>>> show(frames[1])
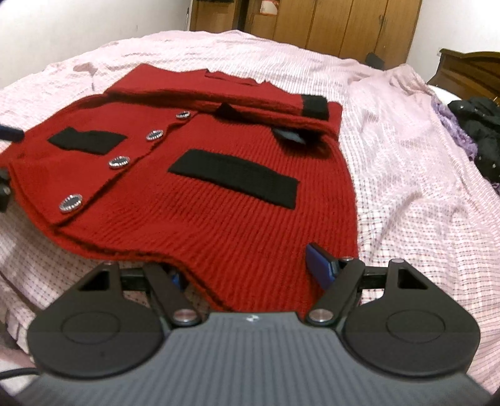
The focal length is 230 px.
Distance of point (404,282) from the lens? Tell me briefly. The depth of point (404,282) is 0.075 meters.
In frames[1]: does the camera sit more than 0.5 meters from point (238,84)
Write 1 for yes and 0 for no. 0
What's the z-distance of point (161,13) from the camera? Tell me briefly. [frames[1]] The depth of point (161,13) is 2.136 meters.
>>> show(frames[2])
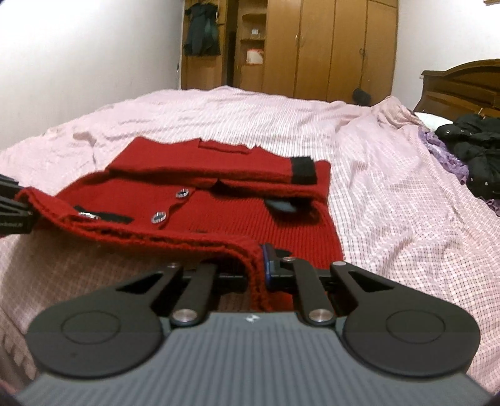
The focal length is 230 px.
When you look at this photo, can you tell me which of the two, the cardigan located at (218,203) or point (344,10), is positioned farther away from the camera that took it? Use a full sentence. Of the cardigan located at (218,203) and point (344,10), the one sitting further away is point (344,10).
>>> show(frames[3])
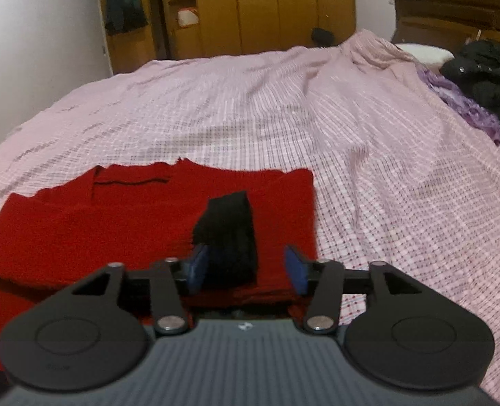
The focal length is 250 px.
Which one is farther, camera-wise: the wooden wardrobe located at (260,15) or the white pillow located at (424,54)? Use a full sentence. Between the white pillow located at (424,54) and the wooden wardrobe located at (260,15), the one that lies farther from the camera is the wooden wardrobe.
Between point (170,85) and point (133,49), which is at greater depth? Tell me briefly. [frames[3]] For point (170,85) versus point (133,49), the deeper object is point (133,49).
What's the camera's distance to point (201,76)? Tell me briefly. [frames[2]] Point (201,76) has a depth from the camera of 3.082 meters.
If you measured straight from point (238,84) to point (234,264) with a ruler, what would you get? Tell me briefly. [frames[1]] The 3D distance between point (238,84) and point (234,264) comes to 0.369 meters.
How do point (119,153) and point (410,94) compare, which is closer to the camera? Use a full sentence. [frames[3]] Of point (410,94) and point (119,153), the one nearer the lens is point (119,153).
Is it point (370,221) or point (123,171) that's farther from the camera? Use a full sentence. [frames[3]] Of point (370,221) and point (123,171), the more distant from the viewpoint is point (123,171).
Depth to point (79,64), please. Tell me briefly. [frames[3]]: The distance between the lens and point (79,64) is 2.126 meters.
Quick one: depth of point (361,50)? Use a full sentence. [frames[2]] By my estimate, point (361,50) is 2.151 meters from the camera.
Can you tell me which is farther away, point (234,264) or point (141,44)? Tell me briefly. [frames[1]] For point (234,264) versus point (141,44), the deeper object is point (141,44).
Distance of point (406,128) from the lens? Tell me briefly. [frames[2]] Point (406,128) is at a depth of 0.789 meters.
